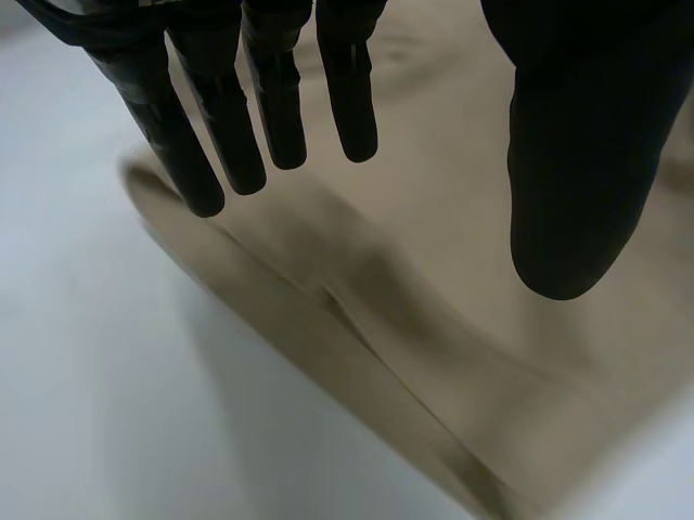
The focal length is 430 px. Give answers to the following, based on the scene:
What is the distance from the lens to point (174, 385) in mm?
194

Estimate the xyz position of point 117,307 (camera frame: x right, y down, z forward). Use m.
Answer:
(-0.120, 0.023, 0.220)

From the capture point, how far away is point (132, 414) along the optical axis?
0.19m

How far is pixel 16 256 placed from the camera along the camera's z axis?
25.9cm

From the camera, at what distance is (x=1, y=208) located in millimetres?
300

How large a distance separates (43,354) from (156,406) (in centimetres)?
7.1

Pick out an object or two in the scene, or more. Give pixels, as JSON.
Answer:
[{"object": "shorts", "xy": [315, 314]}, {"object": "cloth", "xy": [434, 326]}]

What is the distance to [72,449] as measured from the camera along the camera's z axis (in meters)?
0.18

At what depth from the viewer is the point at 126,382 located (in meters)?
0.19

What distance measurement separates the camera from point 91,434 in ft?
0.59

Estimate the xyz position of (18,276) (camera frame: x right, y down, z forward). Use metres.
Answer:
(-0.192, 0.008, 0.245)

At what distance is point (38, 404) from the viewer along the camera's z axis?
19.2 centimetres
